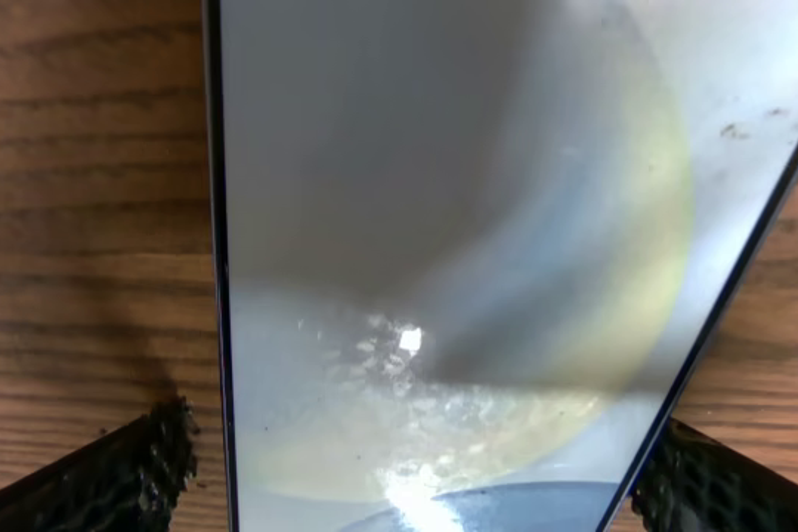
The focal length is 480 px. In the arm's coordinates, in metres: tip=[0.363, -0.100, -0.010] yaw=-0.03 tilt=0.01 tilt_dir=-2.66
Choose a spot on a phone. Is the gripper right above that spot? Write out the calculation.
Phone: pixel (506, 164)
Where the gripper would land: (408, 437)
Offset right in the picture ≈ 0.013 m
Offset up in the picture ≈ 0.055 m
Picture right, in the arm's axes = (cos(yaw), sin(yaw)) = (cos(-0.03), sin(-0.03)) = (1.000, -0.030)
Picture up, in the arm's axes = (-sin(yaw), cos(yaw)) = (0.030, 1.000)
Move = offset right * picture right + offset up * picture up = 0.013 * (1.000, -0.030) + 0.055 * (0.030, 1.000) = (0.015, 0.055) m
Target = tip + move = (0.363, -0.100) + (0.015, 0.055) = (0.378, -0.045) m
Distance to move = sqrt(0.015^2 + 0.055^2) = 0.057 m
Lined up (within 0.02 m)? 0.057 >= 0.02, so no
